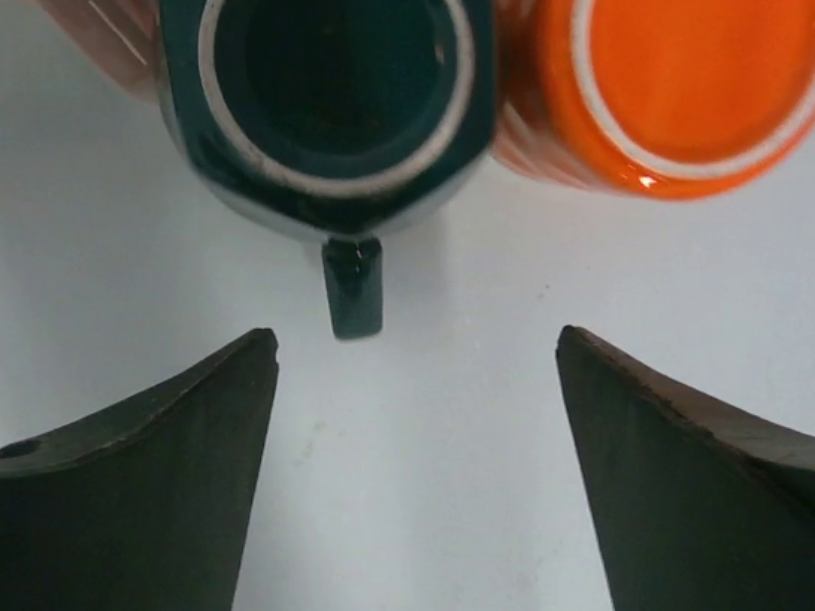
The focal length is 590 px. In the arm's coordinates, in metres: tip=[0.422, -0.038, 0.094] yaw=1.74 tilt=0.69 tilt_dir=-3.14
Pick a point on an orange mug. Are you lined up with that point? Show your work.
Orange mug: pixel (676, 42)
Where the gripper would land if lowered straight down: (390, 274)
Offset right in the picture ≈ 0.061 m
Offset up in the picture ≈ 0.072 m
Picture right, in the arm's axes = (cos(yaw), sin(yaw)) = (cos(1.74), sin(1.74)) = (-0.168, 0.986)
Picture up, in the arm's axes = (-sin(yaw), cos(yaw)) = (-0.986, -0.168)
Move = offset right * picture right + offset up * picture up = 0.061 * (-0.168, 0.986) + 0.072 * (-0.986, -0.168) = (-0.081, 0.048) m
Goal = tip + move = (0.422, -0.038) + (-0.081, 0.048) = (0.341, 0.010) m
Length of the move = sqrt((-0.081)^2 + 0.048^2) = 0.094 m
Lined up (within 0.02 m)? 0.094 >= 0.02, so no
